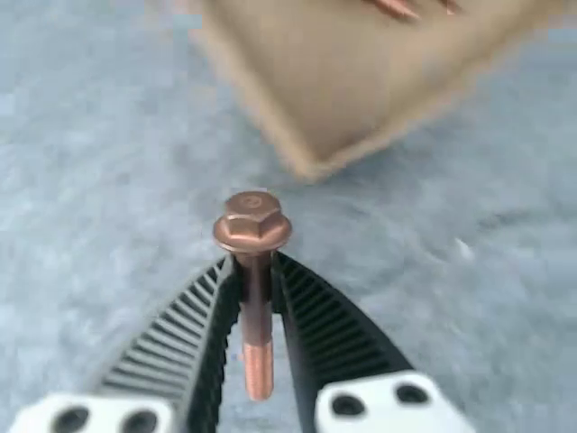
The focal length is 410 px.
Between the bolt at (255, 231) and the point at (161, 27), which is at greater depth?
the point at (161, 27)
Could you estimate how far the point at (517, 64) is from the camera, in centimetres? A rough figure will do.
19 cm
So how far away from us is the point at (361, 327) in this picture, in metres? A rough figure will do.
0.10 m
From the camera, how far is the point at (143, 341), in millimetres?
92 mm
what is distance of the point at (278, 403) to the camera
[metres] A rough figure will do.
0.19 m
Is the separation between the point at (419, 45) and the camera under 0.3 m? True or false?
true
